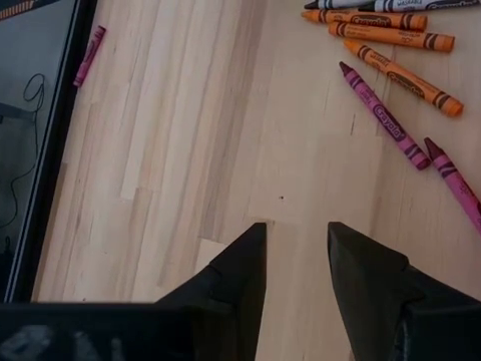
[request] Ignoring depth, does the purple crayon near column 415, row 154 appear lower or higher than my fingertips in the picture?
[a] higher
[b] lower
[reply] [a]
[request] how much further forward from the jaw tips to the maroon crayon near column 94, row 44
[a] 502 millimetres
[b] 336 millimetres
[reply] [b]
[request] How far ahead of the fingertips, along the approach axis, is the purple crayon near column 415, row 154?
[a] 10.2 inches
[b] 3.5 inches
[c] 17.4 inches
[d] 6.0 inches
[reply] [b]
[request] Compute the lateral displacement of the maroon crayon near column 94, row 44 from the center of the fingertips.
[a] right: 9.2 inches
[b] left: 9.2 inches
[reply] [b]
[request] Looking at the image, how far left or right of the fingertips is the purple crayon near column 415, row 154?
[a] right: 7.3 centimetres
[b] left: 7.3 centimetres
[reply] [a]
